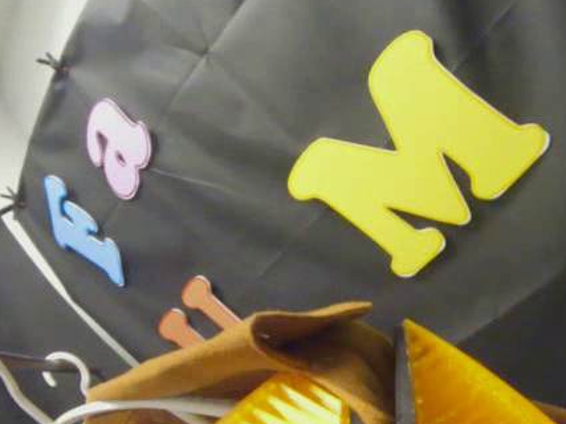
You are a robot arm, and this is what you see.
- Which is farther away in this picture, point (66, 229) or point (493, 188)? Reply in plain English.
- Out of point (66, 229) and point (493, 188), the one further from the camera is point (66, 229).
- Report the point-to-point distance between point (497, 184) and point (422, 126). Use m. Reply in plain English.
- The Euclidean distance from point (497, 184) to point (422, 126) measures 0.148 m.
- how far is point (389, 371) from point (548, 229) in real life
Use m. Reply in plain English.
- Point (389, 371) lies at a distance from point (548, 229) of about 0.563 m.
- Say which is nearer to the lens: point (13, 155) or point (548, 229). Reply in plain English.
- Of point (13, 155) and point (548, 229), nearest the camera position is point (548, 229).
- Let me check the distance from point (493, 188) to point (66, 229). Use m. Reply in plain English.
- The segment joining point (493, 188) and point (66, 229) has a length of 0.975 m.
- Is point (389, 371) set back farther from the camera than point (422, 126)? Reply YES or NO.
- NO
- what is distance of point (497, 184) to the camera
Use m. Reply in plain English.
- From the viewpoint of this photo, point (497, 184) is 0.558 m away.
